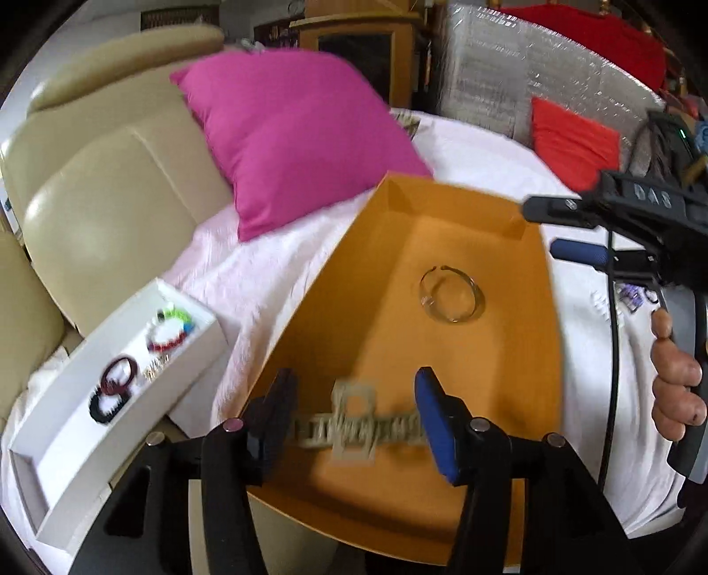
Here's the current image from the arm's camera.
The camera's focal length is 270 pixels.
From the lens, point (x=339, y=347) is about 9.0 inches away.
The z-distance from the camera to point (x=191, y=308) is 9.0 inches.
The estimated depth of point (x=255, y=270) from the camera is 11.8 inches.
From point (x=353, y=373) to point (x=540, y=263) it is 8.1 inches.
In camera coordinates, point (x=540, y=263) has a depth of 8.6 inches.
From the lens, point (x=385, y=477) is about 6.3 inches away.
